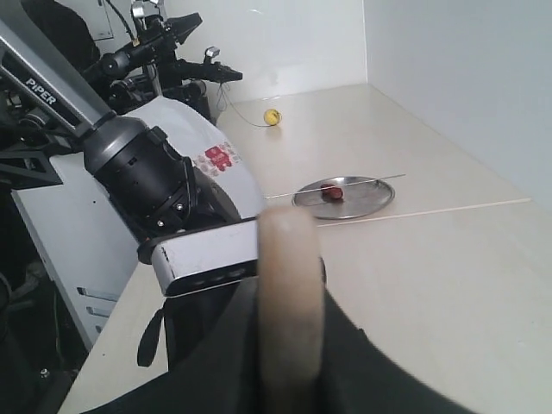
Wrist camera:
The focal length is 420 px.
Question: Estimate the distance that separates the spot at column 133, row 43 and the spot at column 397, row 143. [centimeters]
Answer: 69.4 centimeters

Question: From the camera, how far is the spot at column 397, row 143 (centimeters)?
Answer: 109.9 centimeters

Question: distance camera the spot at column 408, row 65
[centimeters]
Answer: 131.4 centimeters

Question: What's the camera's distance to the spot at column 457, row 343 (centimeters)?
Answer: 47.6 centimeters

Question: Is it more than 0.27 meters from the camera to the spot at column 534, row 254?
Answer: yes

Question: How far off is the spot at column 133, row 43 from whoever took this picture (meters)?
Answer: 1.013 meters

